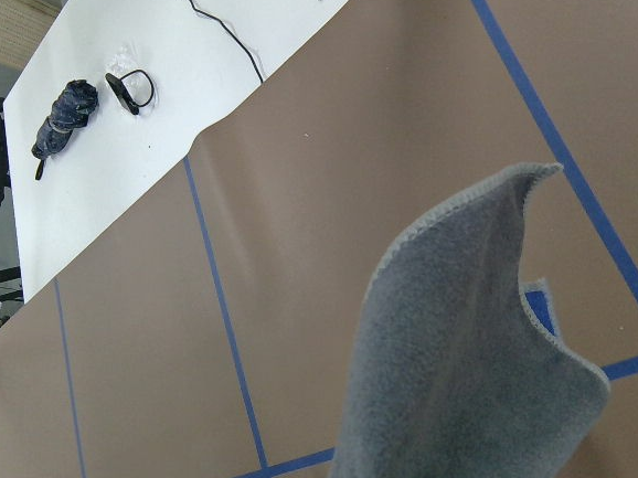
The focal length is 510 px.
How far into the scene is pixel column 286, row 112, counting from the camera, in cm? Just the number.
56.5
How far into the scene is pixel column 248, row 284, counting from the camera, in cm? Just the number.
58.4
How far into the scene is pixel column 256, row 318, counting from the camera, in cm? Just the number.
57.3
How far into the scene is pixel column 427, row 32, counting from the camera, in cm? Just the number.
45.6
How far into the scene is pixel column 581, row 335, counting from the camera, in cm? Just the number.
36.0
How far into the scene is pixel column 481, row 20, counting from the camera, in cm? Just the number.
42.4
